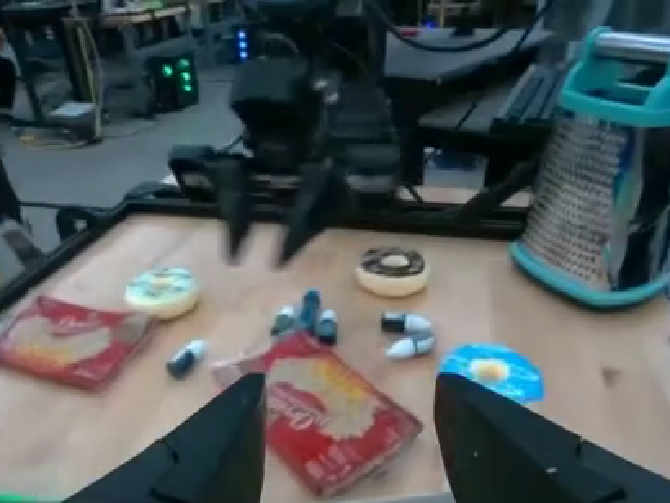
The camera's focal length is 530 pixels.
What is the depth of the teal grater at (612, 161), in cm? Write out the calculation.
Actual size ≈ 25.2 cm
Opposite edges: (581, 302), (641, 35)
Apparent size = sqrt((641 - 581)^2 + (302 - 35)^2) = 274 px
Distance from the camera = focal length * actual size / apparent size = 530 * 25.2 / 274 = 48.7 cm
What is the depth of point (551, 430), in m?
0.079
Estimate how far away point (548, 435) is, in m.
0.077
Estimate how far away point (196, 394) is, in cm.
47.6
